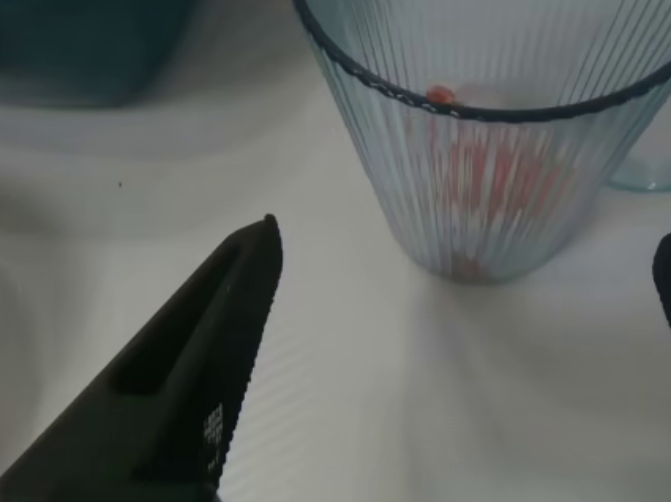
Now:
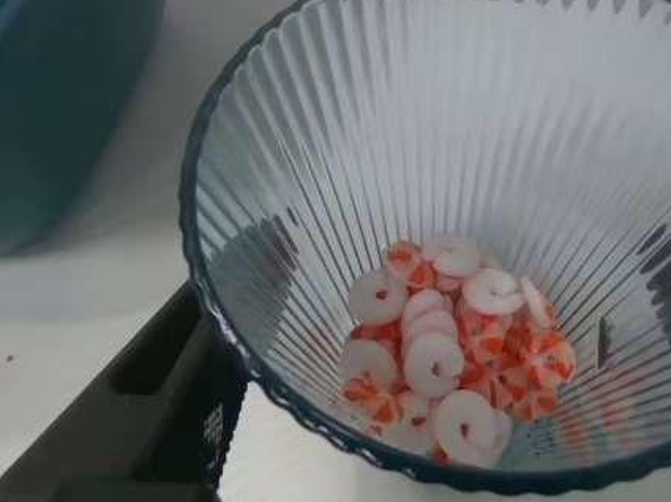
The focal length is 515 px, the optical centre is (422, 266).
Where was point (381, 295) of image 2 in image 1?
hidden
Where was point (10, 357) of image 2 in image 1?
[119, 183]
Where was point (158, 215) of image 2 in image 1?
[233, 79]
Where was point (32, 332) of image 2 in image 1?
[132, 166]
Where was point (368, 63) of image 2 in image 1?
out of view
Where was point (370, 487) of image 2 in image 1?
[403, 298]
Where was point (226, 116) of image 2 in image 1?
out of view
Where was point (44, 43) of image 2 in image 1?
out of view
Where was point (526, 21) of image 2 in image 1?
out of view
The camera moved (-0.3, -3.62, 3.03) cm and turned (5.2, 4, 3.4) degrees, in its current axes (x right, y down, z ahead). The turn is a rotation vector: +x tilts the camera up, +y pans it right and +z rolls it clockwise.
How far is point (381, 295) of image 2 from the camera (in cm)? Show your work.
In image 1: hidden, so can't triangulate
Estimated depth ≈ 13.8 cm
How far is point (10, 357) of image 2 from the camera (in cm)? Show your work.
In image 1: (119, 183)
Lens distortion: small
Without the rotation = (119, 183) rotated by (-5.2, -4, -3.4) degrees = (68, 247)
Shift in y = 247 − 357 = -110 px
Pixels from centre = 247 − 266 = -19 px
Depth = (focal length × move down − pixels from centre × move ahead) / shift = (515 × (-3.62) − (-19) × 3.03) / (-110) = (-1864.3 − (-57.57)) / (-110) = -1806.73 / (-110) = 16.4 cm
